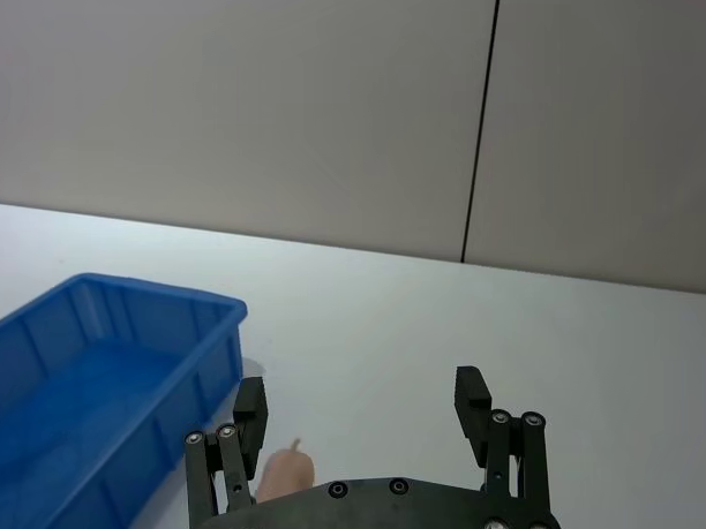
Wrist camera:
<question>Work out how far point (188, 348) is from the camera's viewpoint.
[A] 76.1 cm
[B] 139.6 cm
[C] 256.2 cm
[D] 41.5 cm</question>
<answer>[D]</answer>
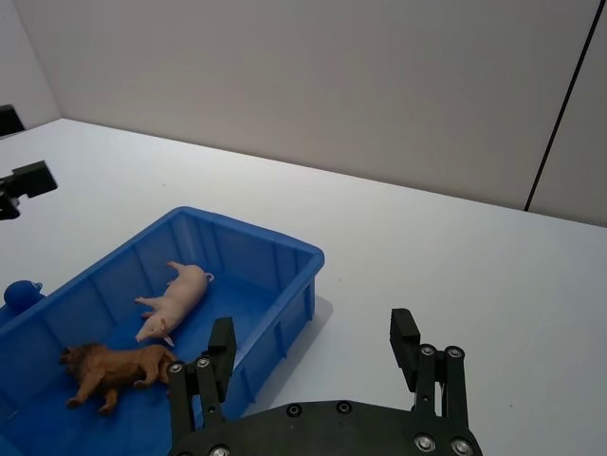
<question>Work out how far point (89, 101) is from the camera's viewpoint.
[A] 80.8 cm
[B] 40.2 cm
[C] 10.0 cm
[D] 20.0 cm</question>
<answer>[A]</answer>
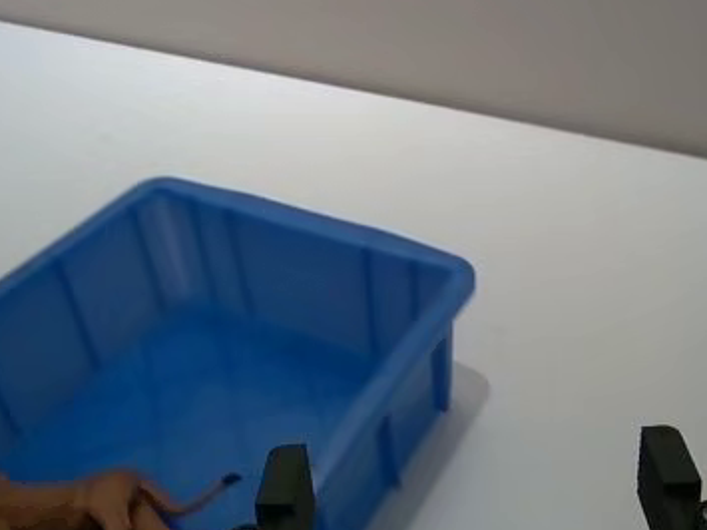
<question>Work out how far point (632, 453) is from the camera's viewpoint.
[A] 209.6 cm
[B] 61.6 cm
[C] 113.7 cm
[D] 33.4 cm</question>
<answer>[D]</answer>
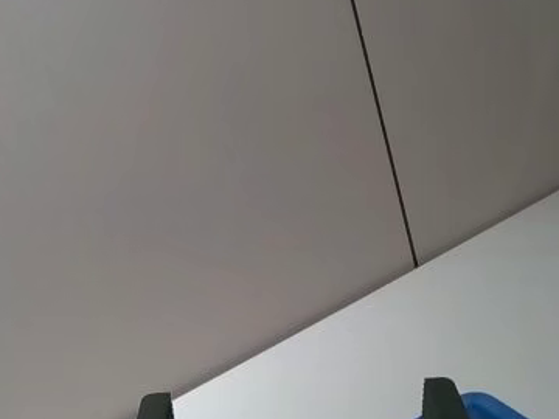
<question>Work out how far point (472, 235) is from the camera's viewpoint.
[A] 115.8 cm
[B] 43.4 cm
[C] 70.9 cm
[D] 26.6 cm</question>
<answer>[C]</answer>
